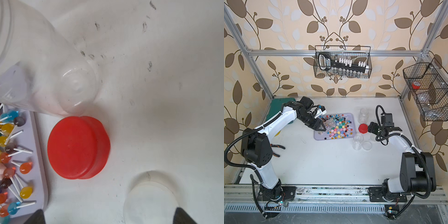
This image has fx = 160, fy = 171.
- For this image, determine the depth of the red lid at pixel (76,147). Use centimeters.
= 16.5
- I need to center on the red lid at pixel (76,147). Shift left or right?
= left
